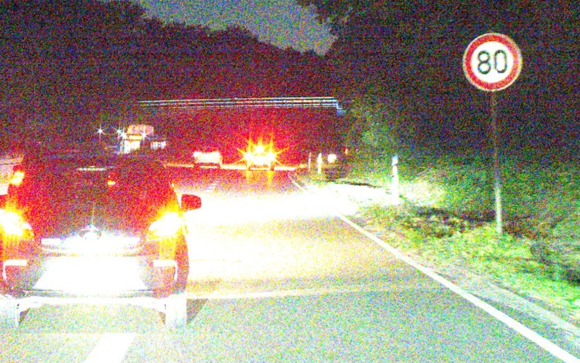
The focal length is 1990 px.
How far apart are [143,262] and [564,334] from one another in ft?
12.4

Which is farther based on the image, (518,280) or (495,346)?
(518,280)

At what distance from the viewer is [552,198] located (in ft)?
131

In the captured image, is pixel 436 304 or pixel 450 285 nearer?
pixel 436 304

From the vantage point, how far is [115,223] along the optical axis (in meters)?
15.4

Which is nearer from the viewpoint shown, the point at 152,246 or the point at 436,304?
the point at 152,246

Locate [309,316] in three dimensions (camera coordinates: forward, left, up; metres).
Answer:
(18.40, -0.18, -1.24)

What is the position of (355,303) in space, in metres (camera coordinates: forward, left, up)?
(20.07, -0.66, -1.22)

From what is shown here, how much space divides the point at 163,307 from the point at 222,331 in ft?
4.84

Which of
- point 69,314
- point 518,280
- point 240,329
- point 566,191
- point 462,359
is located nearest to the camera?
point 462,359

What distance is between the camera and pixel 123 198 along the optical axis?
51.2ft

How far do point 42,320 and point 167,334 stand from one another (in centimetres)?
142

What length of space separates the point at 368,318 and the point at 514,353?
3181 millimetres

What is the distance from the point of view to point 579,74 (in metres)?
40.1

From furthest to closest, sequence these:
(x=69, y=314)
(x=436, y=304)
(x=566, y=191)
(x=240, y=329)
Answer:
(x=566, y=191) > (x=436, y=304) > (x=240, y=329) > (x=69, y=314)

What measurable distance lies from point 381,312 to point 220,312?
153cm

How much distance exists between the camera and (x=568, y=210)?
3715 cm

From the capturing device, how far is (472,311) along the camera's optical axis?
19041mm

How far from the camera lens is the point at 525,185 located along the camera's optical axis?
42.1 metres

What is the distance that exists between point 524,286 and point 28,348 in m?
7.49

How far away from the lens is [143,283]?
50.3 feet

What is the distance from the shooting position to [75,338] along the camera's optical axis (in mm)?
15898

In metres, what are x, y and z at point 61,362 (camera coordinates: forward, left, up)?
(14.32, 1.65, -1.30)
